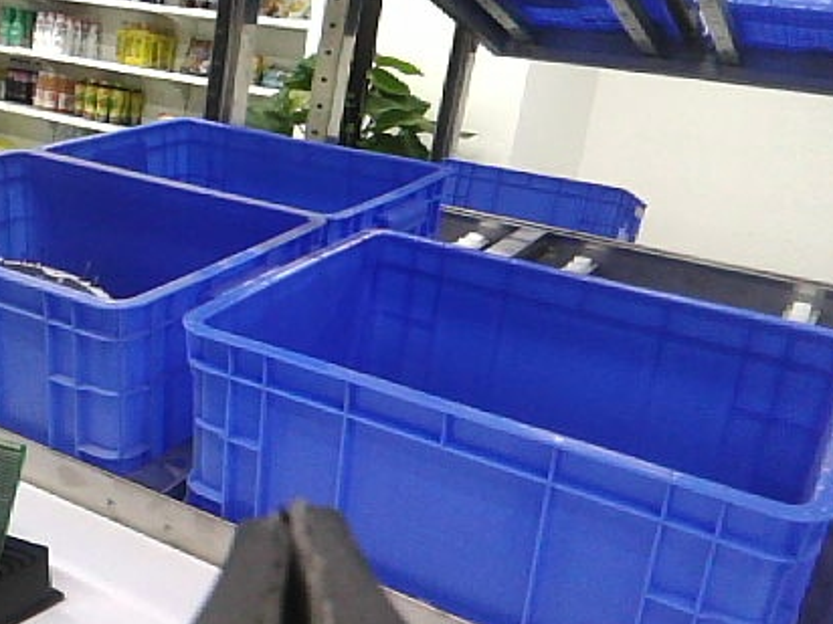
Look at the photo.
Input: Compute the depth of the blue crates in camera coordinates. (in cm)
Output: 59.6 centimetres
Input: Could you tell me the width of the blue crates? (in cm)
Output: 42.2 centimetres
